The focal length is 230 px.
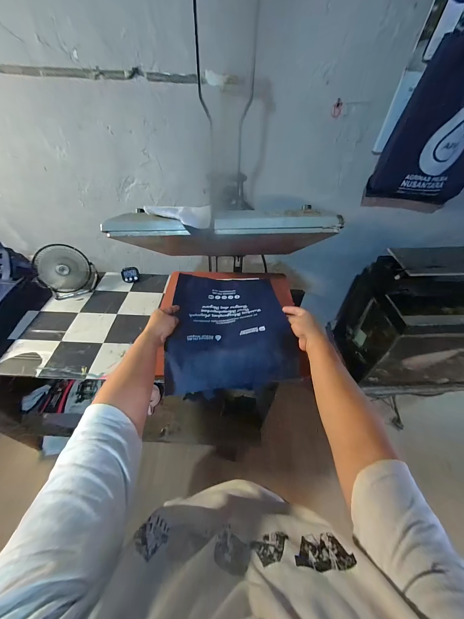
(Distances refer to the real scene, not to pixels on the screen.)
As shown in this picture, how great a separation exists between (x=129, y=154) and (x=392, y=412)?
74.95 inches

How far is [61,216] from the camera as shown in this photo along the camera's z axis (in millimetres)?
966

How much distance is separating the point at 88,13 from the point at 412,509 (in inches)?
46.11

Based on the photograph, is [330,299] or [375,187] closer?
[375,187]

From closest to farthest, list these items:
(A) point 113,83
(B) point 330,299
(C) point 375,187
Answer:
(A) point 113,83 < (C) point 375,187 < (B) point 330,299

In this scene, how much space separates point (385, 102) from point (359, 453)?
0.923m

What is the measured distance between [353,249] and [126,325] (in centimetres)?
103.8

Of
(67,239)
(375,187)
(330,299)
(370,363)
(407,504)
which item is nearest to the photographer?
(407,504)

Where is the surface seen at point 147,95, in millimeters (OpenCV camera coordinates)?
(-252, -641, 680)

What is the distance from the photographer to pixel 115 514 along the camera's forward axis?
23.1 centimetres

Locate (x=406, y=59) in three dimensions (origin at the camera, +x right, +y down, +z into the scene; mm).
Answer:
(471, -673, 611)

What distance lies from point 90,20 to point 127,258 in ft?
2.341

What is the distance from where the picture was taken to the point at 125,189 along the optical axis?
2.819ft

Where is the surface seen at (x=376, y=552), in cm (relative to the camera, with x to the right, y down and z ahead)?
(14.0, 23.6, 22.0)

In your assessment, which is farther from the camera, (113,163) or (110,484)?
(113,163)

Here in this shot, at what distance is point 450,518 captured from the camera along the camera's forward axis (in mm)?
1336

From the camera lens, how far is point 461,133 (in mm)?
625

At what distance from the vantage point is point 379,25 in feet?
1.891

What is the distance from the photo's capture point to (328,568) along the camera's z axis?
0.719 feet

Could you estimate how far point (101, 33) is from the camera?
60.6cm

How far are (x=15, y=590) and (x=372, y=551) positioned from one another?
29.8cm

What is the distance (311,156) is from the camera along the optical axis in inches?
30.59

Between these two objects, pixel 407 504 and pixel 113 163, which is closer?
pixel 407 504
